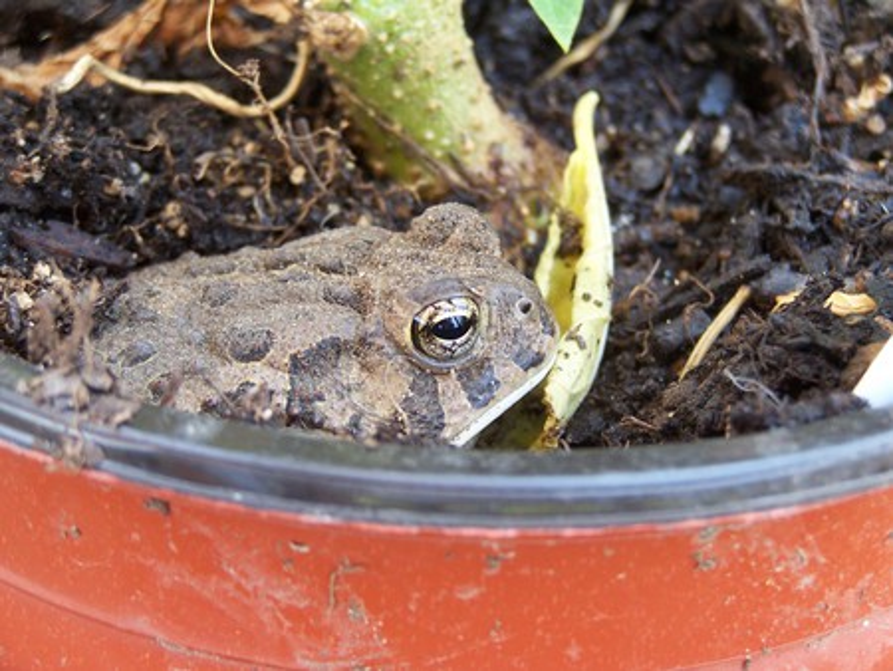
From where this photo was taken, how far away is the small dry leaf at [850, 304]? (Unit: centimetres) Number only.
21.9
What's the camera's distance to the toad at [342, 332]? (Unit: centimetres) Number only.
23.2
